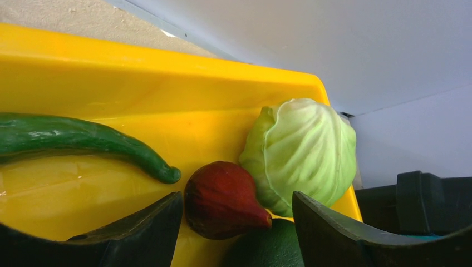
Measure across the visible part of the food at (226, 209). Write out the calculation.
Physical size ≈ 4.9 cm
Edge pixels: (214, 161), (233, 236)
Size in pixels = √((233 − 214)² + (236 − 161)²) = 77 px
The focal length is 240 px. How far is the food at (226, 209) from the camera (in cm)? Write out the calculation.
Distance from the camera = focal length × physical size ÷ size in pixels = 240 × 4.9 ÷ 77 = 15.3 cm
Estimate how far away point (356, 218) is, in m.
0.237
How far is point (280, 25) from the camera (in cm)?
23.5
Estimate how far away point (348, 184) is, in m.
0.191
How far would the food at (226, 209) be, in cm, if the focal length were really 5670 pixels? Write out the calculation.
Distance from the camera = focal length × physical size ÷ size in pixels = 5670 × 4.9 ÷ 77 = 360.8 cm
